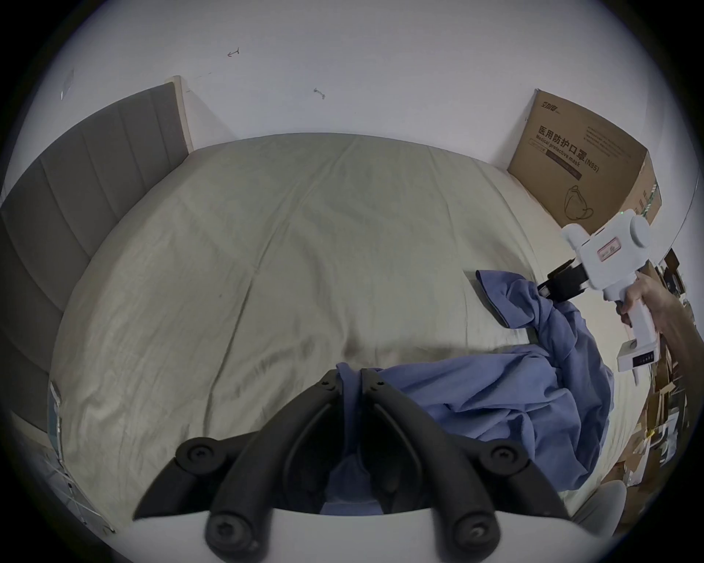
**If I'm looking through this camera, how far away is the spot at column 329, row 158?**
48.4 centimetres

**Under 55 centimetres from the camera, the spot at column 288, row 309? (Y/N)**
Y

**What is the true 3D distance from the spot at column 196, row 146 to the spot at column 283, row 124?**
42.2 centimetres

